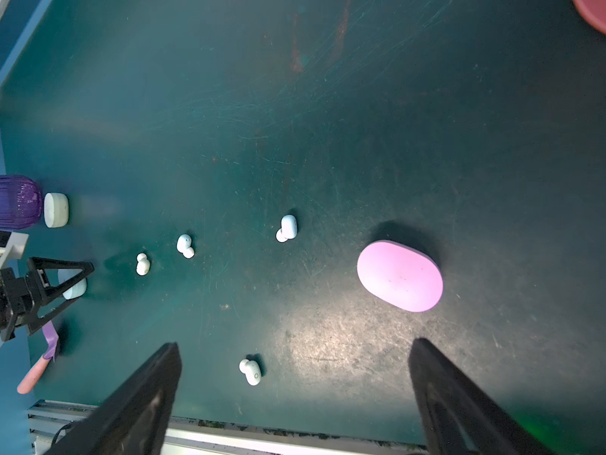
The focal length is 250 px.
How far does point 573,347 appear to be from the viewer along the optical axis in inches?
6.99

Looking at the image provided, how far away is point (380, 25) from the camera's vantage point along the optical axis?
8.18 inches

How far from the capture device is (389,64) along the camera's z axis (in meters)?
0.21

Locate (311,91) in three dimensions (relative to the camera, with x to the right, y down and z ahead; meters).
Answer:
(0.008, -0.120, 0.236)

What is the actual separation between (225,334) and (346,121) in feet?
0.83

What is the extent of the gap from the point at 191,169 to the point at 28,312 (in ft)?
0.95

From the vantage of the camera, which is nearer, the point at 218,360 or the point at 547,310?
the point at 547,310

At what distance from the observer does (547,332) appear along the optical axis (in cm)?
18.2

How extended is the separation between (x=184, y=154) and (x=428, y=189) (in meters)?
0.28

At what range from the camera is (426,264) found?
184mm

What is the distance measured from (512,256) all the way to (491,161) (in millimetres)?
62

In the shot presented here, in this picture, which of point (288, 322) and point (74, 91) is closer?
point (288, 322)

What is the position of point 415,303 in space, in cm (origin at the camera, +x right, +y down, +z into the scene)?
(7.8, 4.9, 18.7)

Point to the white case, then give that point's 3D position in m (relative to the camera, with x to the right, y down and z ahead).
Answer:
(56, 209), at (-0.446, -0.030, 0.427)

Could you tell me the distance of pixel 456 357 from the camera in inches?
8.05

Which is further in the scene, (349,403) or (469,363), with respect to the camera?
(349,403)

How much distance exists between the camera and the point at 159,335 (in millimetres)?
351

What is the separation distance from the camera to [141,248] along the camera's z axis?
1.172 ft

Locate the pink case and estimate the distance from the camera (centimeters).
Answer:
(399, 276), 19.0 centimeters
